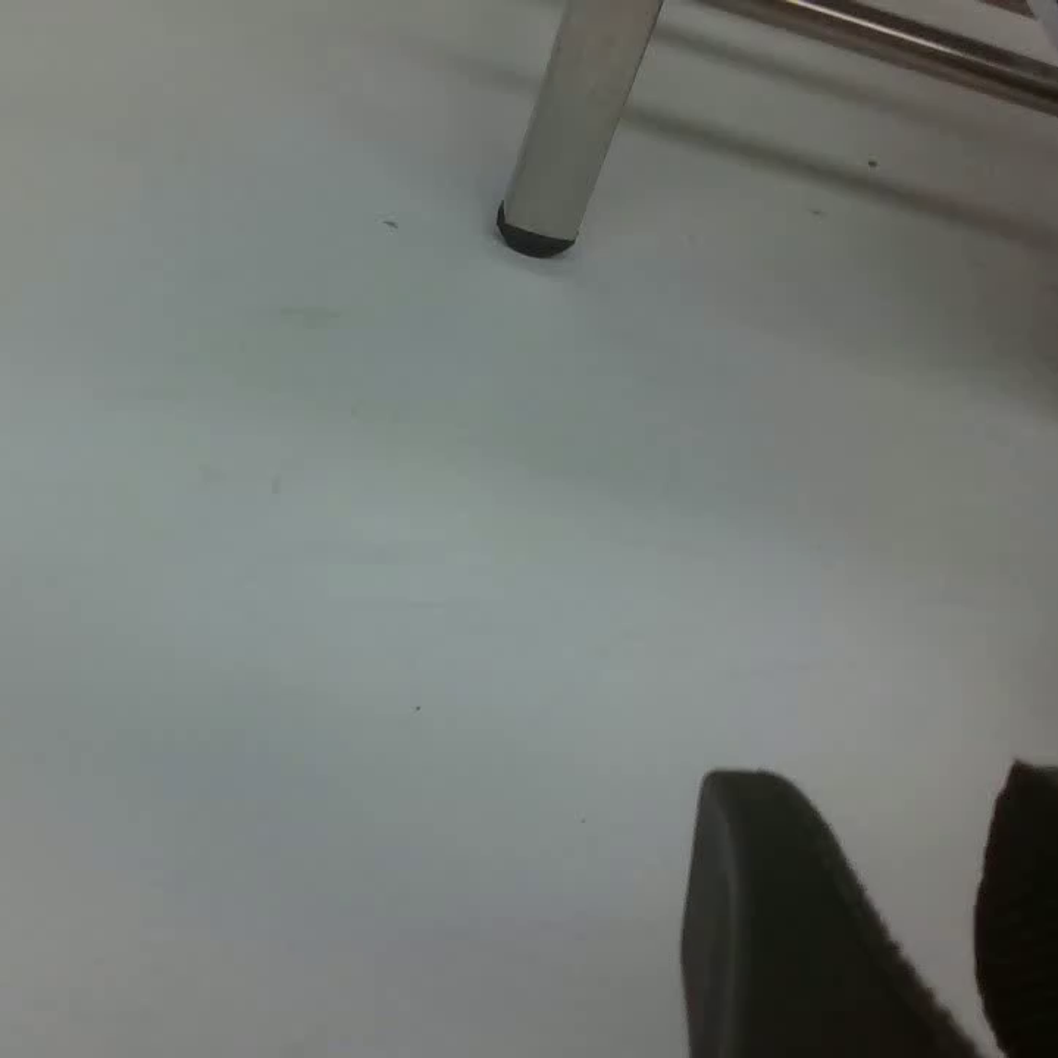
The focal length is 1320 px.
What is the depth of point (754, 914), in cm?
9.2
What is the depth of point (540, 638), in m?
0.26
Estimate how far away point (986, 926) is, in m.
0.11
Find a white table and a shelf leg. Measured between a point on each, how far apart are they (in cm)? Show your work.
White table: pixel (94, 587), depth ≈ 24.2 cm
Shelf leg: pixel (567, 131), depth ≈ 32.2 cm
Gap across the image ≈ 14.5 cm
Depth gap = 32.2 − 24.2 = 8.0 cm
Total distance = √(gap across the image² + depth gap²) = √(14.5² + 8.0²) = 16.6 cm
